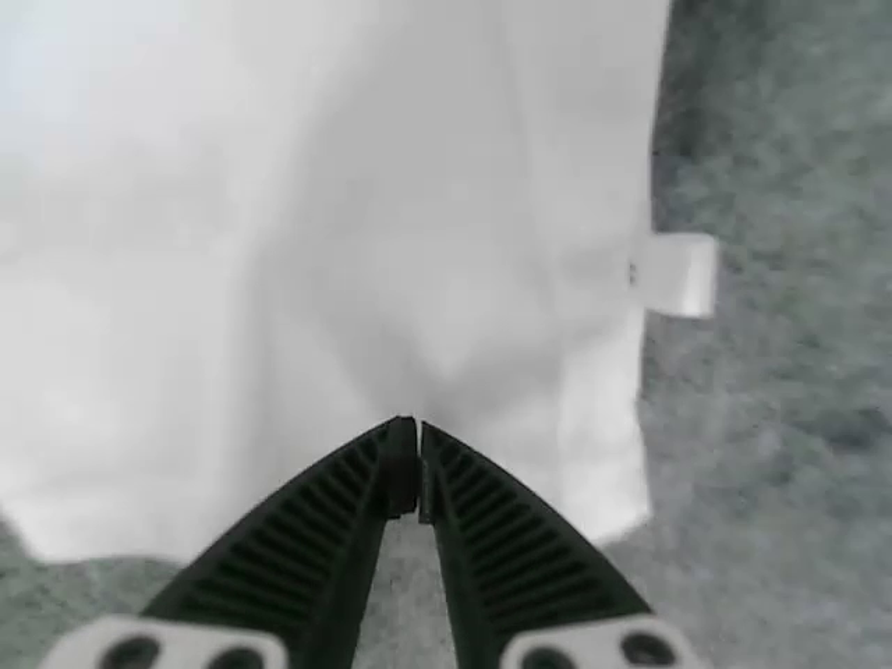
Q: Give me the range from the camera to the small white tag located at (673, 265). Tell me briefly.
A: Depth: 131 millimetres.
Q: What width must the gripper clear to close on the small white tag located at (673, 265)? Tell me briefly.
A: roughly 17 millimetres
